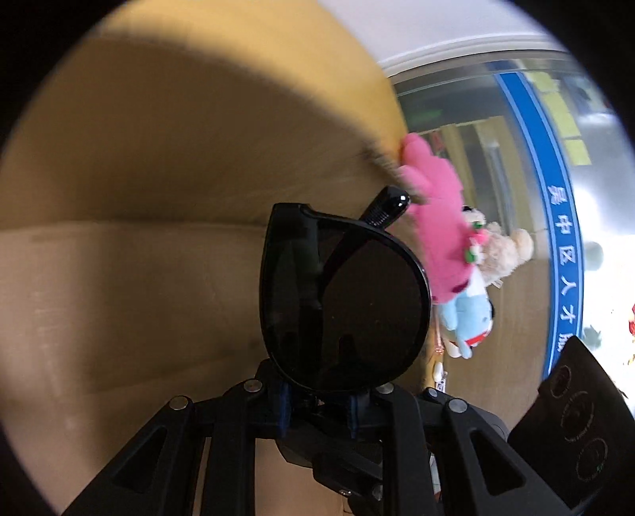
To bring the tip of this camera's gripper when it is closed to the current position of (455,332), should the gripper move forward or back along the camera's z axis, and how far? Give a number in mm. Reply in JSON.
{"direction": "forward", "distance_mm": 231}

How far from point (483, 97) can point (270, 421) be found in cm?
81.2

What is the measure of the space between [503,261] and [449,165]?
0.193m

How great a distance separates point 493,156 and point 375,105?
38.9 centimetres

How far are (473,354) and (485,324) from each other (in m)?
0.285

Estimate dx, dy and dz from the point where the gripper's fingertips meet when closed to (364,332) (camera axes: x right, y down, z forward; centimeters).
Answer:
(1.4, -1.8, -6.1)

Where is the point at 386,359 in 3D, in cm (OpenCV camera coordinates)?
(2.1, 2.6, 6.8)

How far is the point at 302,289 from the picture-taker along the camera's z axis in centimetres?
7.1

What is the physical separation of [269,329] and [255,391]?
0.023 meters

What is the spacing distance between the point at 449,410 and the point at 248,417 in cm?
6.1

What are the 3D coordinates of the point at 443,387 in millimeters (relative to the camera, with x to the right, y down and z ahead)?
(330, 296, 525)

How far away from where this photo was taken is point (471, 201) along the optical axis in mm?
531

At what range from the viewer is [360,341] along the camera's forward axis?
0.070 metres

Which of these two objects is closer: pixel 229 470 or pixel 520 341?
pixel 229 470

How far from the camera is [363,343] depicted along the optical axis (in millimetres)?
70

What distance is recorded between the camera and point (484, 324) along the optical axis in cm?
34.8

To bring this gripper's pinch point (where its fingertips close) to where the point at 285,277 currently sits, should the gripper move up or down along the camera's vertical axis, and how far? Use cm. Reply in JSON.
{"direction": "up", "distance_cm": 3.4}

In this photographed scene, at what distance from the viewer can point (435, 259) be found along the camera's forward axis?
252 millimetres

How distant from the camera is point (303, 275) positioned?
0.232ft

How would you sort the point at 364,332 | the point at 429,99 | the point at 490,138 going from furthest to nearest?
the point at 429,99 > the point at 490,138 > the point at 364,332

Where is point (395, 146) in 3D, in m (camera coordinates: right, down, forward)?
(0.146, -0.236, 0.392)

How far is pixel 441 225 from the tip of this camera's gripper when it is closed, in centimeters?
20.7

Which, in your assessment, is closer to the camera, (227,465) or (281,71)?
(227,465)

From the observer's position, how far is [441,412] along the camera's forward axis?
62mm

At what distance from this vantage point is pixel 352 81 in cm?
27.6

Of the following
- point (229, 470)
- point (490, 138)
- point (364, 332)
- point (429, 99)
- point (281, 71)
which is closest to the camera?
point (229, 470)

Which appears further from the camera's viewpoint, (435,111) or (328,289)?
(435,111)
